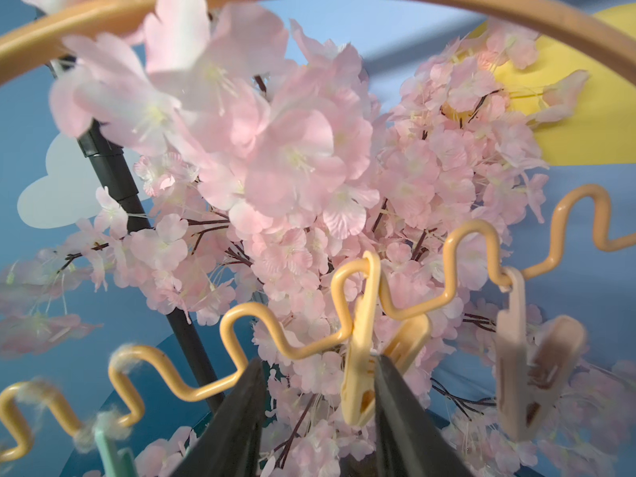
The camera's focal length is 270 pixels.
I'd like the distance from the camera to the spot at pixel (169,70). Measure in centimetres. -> 7.8 centimetres.
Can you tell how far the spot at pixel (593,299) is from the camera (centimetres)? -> 27.4 centimetres.
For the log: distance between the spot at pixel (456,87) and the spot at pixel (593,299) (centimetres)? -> 24.0 centimetres.
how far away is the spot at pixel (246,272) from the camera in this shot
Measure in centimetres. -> 28.4 centimetres.
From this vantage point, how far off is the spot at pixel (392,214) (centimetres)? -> 25.3 centimetres.
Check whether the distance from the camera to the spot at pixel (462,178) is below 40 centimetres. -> Yes.
